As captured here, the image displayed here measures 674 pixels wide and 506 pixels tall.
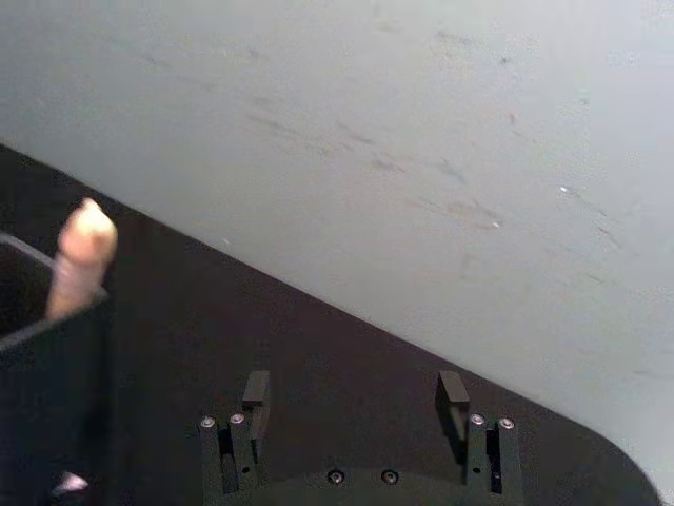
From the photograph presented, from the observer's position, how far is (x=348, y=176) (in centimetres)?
41.6

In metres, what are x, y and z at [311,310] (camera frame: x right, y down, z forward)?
(-0.024, 0.059, 0.430)

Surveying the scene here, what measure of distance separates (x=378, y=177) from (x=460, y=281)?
0.133 meters

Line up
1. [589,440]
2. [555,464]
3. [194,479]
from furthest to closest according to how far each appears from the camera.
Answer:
1. [589,440]
2. [555,464]
3. [194,479]

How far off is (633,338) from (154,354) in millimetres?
427

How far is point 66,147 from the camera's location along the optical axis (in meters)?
0.518

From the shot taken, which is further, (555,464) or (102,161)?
(102,161)

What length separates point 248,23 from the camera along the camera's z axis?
0.397 metres

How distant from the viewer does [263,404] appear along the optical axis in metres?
0.146

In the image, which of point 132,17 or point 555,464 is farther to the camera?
point 132,17

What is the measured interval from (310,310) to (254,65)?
0.252 metres

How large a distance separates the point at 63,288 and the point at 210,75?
0.331 m

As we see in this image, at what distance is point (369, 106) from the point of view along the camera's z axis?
387 mm

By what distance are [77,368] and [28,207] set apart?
13.16 inches

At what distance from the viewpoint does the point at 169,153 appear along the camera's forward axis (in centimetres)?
47.3

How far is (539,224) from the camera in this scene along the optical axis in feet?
1.230

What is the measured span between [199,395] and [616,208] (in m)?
0.377

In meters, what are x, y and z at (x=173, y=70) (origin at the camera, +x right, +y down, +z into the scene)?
(-0.172, -0.195, 0.439)

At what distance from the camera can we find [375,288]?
44.6 centimetres

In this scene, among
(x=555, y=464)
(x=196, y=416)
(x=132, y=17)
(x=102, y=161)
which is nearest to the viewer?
(x=196, y=416)

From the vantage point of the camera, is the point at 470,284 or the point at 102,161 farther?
the point at 102,161

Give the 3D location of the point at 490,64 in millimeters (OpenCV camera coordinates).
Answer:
(131, -158, 345)

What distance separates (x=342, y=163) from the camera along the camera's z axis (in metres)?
0.413
